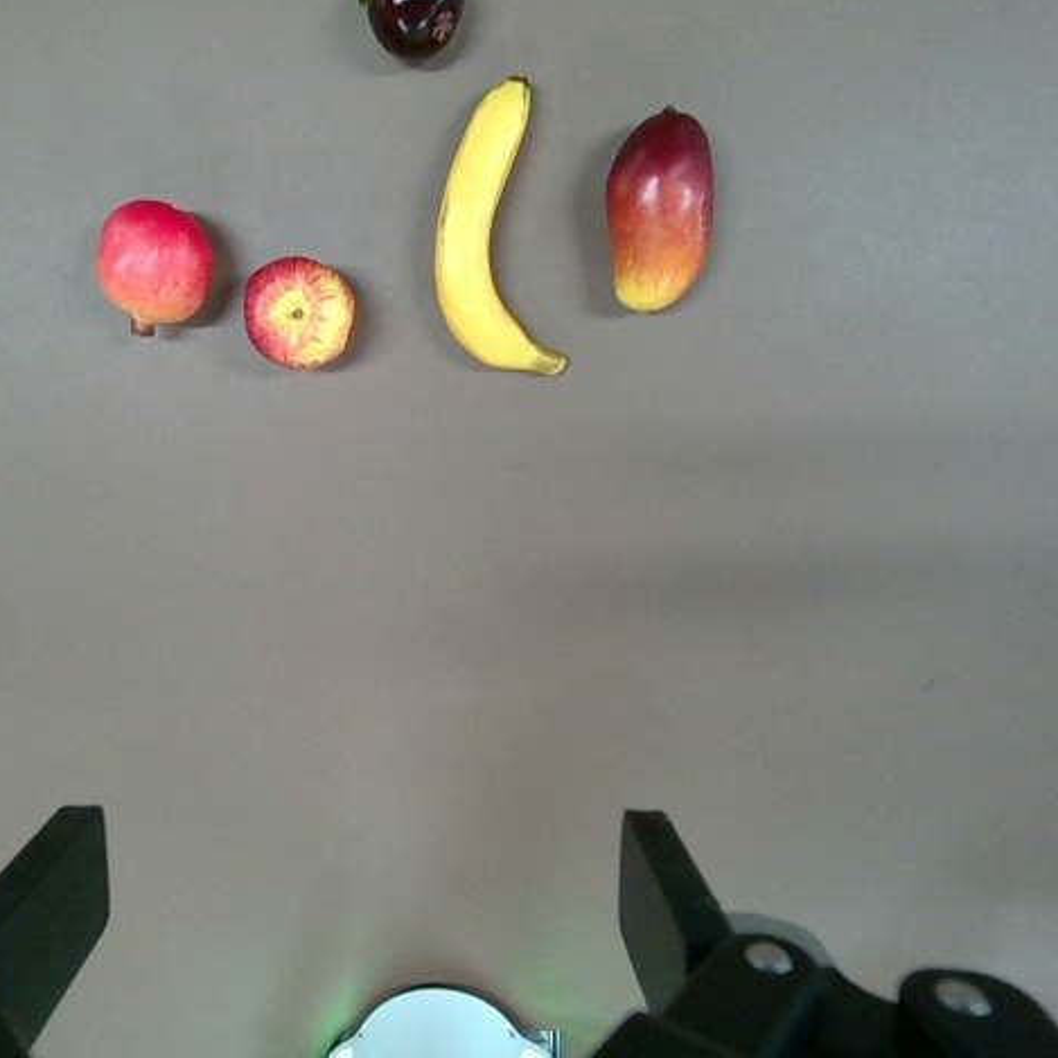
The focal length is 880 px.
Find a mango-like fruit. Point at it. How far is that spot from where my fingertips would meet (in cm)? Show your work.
Where the fingertips would meet: pixel (362, 856), depth ≈ 16.4 cm
Mango-like fruit: pixel (659, 183), depth ≈ 53.5 cm
Ahead = object depth - fingertip depth = 53.5 - 16.4 = 37.1 cm
Right of the fingertips ≈ 15.9 cm
Down from the fingertips ≈ -27.3 cm
Straight-line distance = sqrt(ahead^2 + right^2 + down^2) = sqrt(37.1^2 + 15.9^2 + (-27.3)^2) = 48.7 cm
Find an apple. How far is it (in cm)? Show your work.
Pixel: (298, 296)
Edge pixels: (300, 256), (300, 368)
Span in the image = 368 - 256 = 112 px
True span ≈ 7.1 cm
Distance = focal length * true span / span in the image = 880 * 7.1 / 112 = 55.8 cm
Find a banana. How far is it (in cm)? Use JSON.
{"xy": [479, 319], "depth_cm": 58.2}
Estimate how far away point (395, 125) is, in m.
0.592
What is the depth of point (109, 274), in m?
0.557
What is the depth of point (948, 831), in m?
0.675
